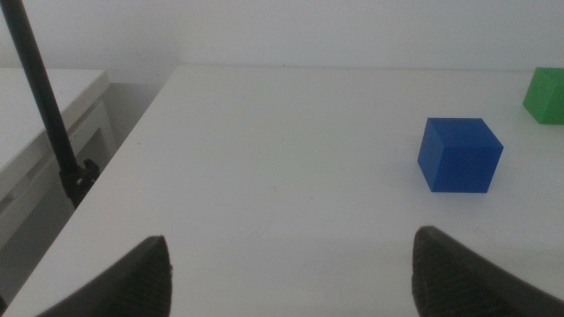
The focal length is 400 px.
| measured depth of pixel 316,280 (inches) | 11.1 |
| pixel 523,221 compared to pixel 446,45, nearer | pixel 523,221 |
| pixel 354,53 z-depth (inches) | 23.8 |
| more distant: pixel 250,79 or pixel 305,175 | pixel 250,79 |
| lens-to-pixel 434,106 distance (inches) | 20.1 |
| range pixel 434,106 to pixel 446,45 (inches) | 5.3 |
